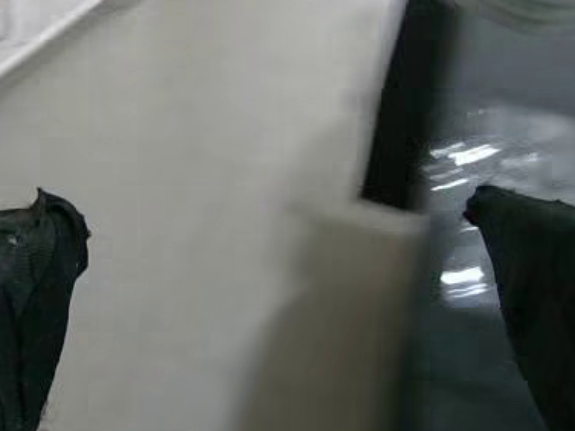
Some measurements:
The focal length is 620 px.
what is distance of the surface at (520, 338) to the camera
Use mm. It's 93 mm away.
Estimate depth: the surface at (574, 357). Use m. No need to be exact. That's 0.08 m.
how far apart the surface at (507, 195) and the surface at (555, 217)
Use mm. My estimate is 15 mm.
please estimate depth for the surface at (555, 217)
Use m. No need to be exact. Close to 0.09 m.
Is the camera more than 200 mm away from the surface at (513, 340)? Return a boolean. false
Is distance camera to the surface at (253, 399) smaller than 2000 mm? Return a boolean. true
